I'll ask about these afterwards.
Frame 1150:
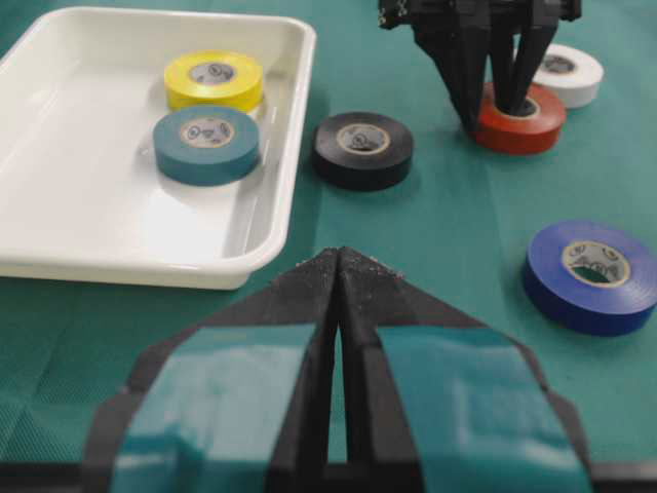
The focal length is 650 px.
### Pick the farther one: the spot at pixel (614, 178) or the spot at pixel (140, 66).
spot at pixel (140, 66)

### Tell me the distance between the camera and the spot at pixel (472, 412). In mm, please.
70

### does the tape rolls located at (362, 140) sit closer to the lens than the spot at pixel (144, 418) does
No.

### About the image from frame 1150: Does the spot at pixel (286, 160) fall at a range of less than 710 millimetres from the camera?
Yes.

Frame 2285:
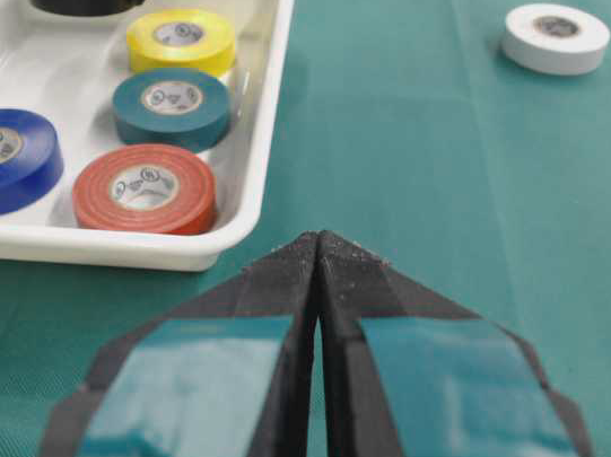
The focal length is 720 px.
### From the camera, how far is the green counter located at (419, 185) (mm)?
400

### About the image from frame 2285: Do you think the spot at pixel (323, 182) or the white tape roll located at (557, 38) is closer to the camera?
spot at pixel (323, 182)

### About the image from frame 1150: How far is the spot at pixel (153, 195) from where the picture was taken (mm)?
401

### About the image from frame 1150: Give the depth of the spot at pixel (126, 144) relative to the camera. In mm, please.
441

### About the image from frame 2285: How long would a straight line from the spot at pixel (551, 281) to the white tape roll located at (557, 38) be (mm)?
225

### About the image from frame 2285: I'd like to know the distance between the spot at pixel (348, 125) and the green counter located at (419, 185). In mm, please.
68

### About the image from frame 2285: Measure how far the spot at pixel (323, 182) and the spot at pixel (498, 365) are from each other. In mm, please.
332

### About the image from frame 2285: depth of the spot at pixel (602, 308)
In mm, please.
335

